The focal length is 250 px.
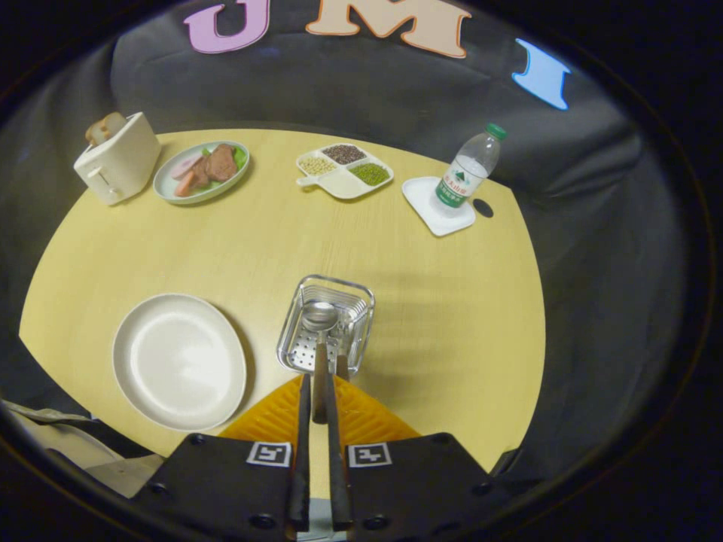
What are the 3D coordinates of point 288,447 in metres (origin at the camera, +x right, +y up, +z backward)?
(-0.021, -0.068, -0.059)

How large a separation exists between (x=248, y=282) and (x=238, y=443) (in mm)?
287

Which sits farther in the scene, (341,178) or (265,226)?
(341,178)

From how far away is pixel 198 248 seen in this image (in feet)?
1.05

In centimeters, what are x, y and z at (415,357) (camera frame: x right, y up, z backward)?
(7.6, -13.1, -31.0)

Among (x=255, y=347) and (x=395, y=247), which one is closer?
(x=255, y=347)

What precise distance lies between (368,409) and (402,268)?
11.41 inches

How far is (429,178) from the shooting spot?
1.573ft

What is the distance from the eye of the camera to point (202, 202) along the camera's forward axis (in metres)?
0.37

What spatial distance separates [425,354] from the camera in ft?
1.03

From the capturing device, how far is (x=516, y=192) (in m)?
0.58

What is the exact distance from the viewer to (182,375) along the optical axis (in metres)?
0.23

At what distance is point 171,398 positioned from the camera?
0.21 metres

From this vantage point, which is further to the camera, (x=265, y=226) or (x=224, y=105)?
(x=224, y=105)

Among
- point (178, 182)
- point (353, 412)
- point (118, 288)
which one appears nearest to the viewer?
point (353, 412)

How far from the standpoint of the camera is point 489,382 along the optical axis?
0.31 m

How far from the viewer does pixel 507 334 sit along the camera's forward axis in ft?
1.17

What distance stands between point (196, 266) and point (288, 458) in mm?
346

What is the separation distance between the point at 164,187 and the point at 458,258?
1.936 ft

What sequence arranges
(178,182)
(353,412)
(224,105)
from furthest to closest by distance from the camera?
(224,105), (178,182), (353,412)

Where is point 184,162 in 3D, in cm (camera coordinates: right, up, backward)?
(-37.8, 28.8, -39.0)

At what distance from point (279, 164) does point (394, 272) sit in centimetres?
34.0

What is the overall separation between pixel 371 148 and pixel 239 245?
406mm
